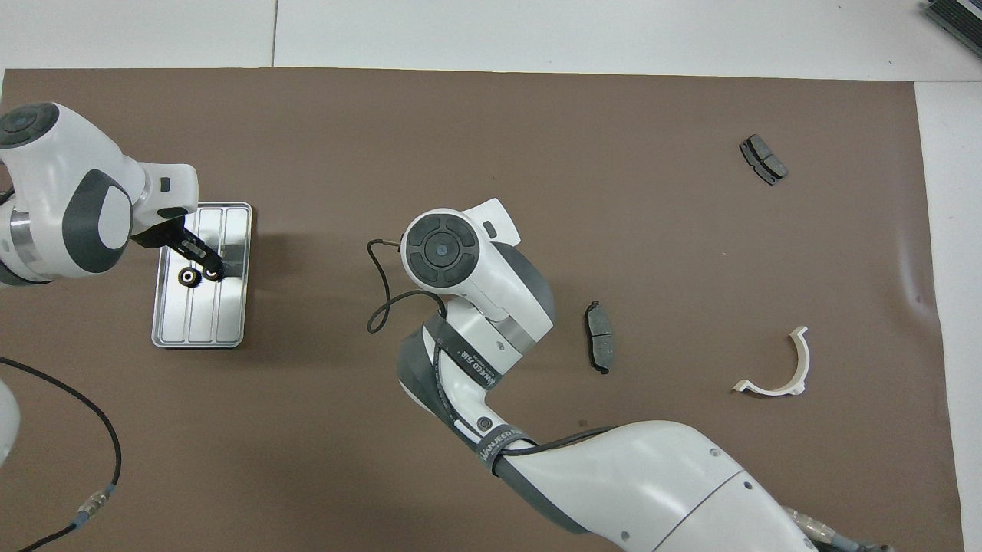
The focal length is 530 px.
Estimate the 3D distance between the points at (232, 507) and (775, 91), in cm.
114.0
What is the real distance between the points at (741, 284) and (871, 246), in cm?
23.1
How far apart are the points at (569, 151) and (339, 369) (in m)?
0.536
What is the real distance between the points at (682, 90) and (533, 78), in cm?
26.4
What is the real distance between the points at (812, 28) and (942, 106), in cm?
26.2
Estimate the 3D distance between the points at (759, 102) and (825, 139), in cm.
13.3
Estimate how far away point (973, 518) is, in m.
0.832
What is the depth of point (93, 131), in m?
0.578
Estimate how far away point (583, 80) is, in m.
0.929
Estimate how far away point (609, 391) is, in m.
0.856
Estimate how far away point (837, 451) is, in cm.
84.9
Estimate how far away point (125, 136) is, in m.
0.917
